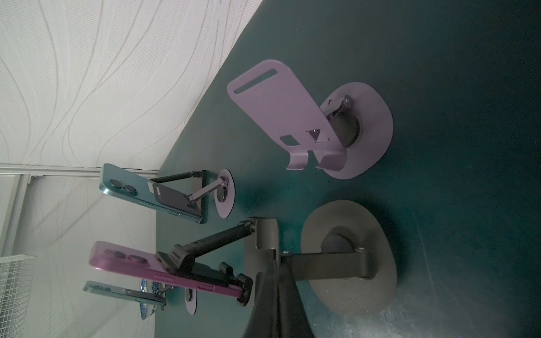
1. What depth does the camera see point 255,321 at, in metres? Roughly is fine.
About 0.06 m
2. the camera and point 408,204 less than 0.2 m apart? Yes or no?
Yes
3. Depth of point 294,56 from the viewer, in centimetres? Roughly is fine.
About 26 cm
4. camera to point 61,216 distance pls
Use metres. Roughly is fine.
About 0.76 m
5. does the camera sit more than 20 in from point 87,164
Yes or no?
Yes
